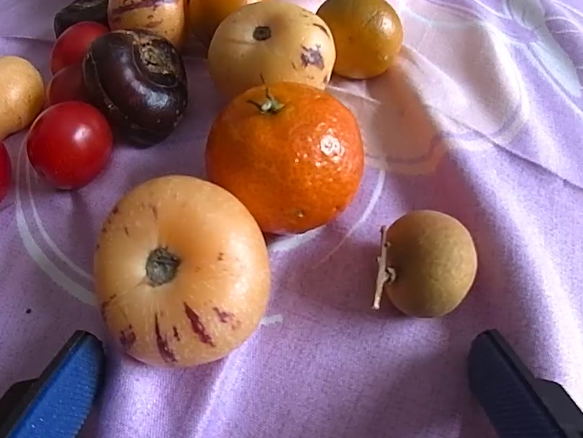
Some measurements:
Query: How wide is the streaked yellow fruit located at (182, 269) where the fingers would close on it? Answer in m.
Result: 0.043 m
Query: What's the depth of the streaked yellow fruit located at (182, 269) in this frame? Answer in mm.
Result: 98 mm
